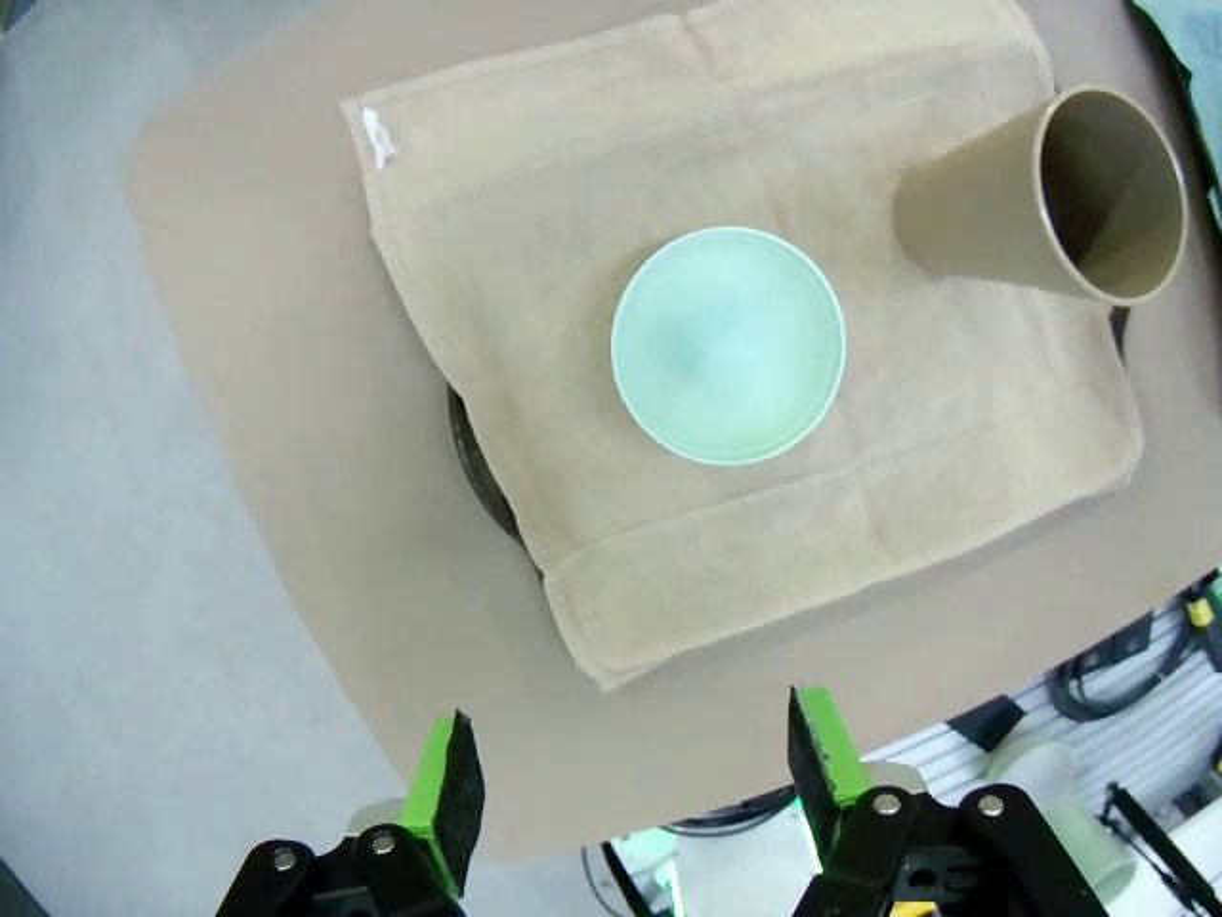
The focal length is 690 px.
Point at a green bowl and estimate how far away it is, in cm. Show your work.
Pixel: (730, 344)
Edge pixels: (727, 226), (727, 465)
Apparent size = 465 - 226 = 239 px
Real size ≈ 12.8 cm
Depth = focal length * real size / apparent size = 690 * 12.8 / 239 = 37.0 cm
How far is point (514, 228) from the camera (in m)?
0.361
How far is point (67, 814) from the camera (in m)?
1.043
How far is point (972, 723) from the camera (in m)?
0.633
